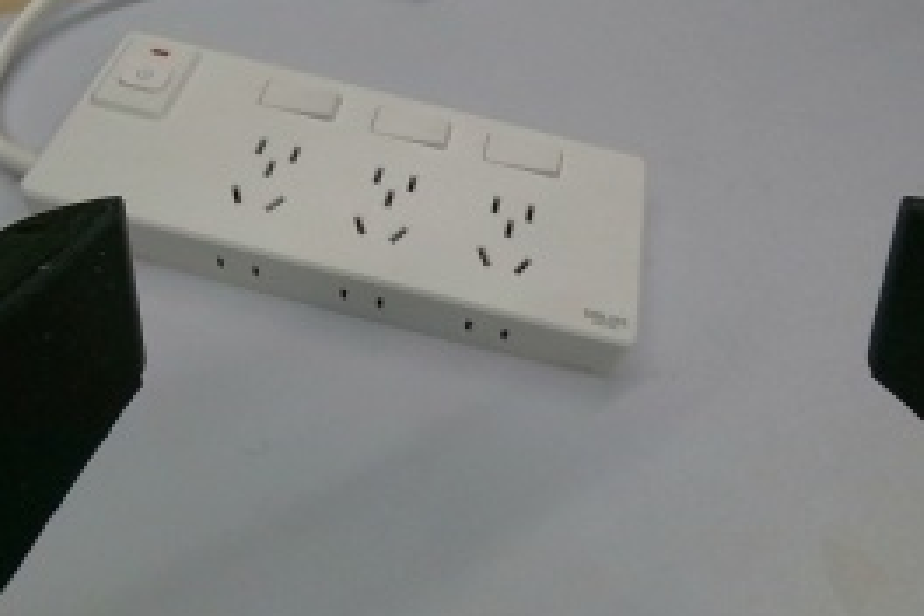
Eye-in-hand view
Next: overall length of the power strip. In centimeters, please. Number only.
21.0
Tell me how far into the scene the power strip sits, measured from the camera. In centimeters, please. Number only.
26.7
